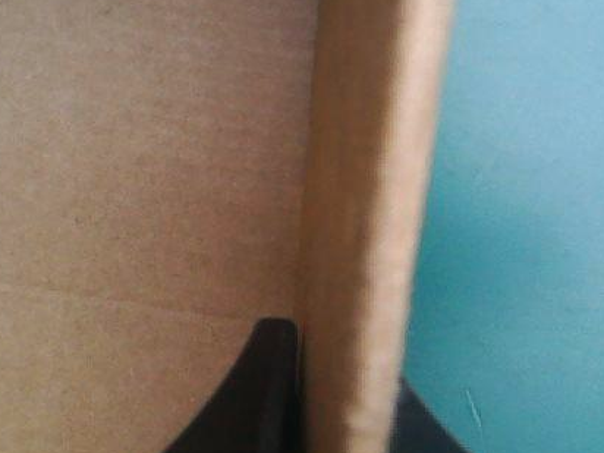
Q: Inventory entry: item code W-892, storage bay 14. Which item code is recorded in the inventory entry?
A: Item code W-892.
Q: How far does the spot @ (57, 157) lie from the point of view of this shot?
A: 16.1 cm
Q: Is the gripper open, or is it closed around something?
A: The gripper's dark fingers appear to be closed on the edge in front of them, with one finger on either side of it.
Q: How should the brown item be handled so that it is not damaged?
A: It should be held by its edge with gentle pressure, since cardboard can crease or crush easily.
Q: Camera distance of the point at (249, 367)?
A: 10.1 cm
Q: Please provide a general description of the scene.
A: The photo is a blurred close-up of a brown cardboard object with an upright edge running from the top to the bottom of the view. A plain blue-green surface lies to the right, and the dark tips of a gripper are visible at the bottom.
Q: Length of the straight line joining the spot @ (57, 157) and the point at (565, 235)?
A: 11.5 cm
